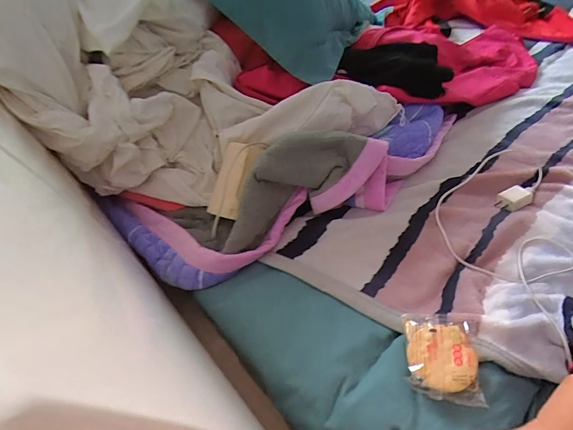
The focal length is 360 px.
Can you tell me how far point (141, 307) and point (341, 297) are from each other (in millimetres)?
268

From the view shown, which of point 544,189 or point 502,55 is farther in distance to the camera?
point 502,55

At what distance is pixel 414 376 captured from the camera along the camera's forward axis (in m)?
0.38

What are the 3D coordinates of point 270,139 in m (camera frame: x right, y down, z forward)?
(-0.026, -0.128, 0.617)

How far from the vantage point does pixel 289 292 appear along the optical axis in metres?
0.51

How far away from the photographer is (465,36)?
106.4 cm

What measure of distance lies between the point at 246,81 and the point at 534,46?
31.13 inches

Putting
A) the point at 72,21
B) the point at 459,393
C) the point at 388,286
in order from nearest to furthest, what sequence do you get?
the point at 459,393
the point at 388,286
the point at 72,21

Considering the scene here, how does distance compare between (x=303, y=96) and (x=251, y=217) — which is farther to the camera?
(x=303, y=96)

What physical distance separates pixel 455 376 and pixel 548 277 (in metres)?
0.22

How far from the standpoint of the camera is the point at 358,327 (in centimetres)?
45.6

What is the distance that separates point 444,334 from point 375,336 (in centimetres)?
8.2

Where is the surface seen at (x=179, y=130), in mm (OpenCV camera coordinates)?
(-183, -145, 629)

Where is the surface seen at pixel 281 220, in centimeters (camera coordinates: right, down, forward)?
(-0.7, 0.9, 58.0)

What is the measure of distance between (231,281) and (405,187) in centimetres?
33.1

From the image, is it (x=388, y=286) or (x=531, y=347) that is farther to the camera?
(x=388, y=286)

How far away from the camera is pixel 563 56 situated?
86.1 centimetres

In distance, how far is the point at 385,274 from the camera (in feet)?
1.69

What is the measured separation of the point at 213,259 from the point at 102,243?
0.17 m

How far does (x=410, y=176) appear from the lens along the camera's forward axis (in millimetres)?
639

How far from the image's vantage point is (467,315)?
16.72 inches

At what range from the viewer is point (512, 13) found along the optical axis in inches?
39.44

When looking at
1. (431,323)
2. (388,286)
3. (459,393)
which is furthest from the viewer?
(388,286)
